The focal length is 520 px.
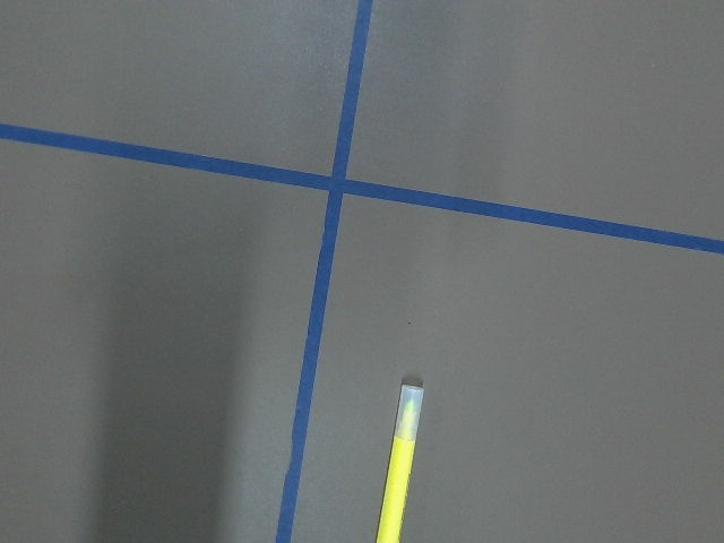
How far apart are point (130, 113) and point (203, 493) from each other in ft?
0.881

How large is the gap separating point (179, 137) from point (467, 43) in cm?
21.8

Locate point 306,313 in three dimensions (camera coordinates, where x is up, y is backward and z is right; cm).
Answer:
(-3.1, -37.0, -4.0)

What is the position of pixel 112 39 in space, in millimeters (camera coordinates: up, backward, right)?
(160, -360, -173)

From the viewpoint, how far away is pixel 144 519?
1.177ft

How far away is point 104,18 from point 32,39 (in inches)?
1.99

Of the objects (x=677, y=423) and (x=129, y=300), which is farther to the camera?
(x=677, y=423)

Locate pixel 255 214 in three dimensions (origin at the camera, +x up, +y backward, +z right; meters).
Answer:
(0.039, -0.368, -0.075)

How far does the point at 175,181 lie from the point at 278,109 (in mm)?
88

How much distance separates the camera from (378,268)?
0.375 meters

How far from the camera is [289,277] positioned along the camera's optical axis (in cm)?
36.9

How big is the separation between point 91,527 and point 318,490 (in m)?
0.156

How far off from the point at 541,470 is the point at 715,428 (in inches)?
5.53

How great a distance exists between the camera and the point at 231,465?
0.364m

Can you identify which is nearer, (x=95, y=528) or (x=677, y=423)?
(x=95, y=528)

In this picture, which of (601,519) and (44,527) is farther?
(601,519)

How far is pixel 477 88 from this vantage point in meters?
0.383

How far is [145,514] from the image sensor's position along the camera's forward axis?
0.359 m

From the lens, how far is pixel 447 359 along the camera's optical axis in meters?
0.379

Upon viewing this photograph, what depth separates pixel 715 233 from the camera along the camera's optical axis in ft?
1.305

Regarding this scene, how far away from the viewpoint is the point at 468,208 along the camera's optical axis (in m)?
0.381
